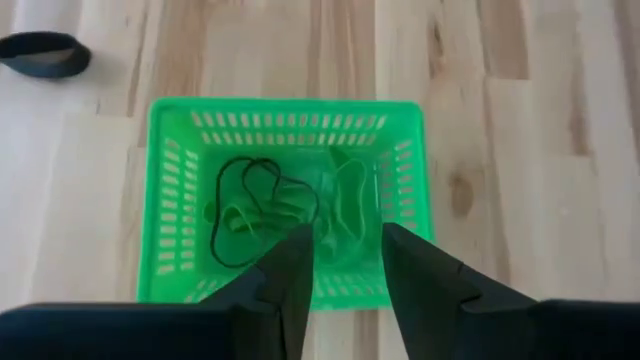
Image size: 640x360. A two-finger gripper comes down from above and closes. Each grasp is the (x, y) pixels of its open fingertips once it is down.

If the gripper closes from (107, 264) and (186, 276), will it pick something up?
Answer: No

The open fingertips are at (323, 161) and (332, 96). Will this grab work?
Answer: Yes

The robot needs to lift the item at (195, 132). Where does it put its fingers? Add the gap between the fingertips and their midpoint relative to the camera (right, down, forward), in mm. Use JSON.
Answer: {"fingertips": [[270, 86], [281, 168]], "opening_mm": 57, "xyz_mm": [-30, -37, 210]}

